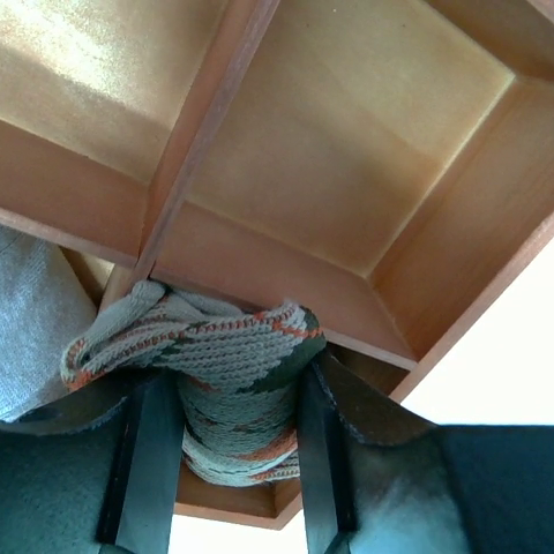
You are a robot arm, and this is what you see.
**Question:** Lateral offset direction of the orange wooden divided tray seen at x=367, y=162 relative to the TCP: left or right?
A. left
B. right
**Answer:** B

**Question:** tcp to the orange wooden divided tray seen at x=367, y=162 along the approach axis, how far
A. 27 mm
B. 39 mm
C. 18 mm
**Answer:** B

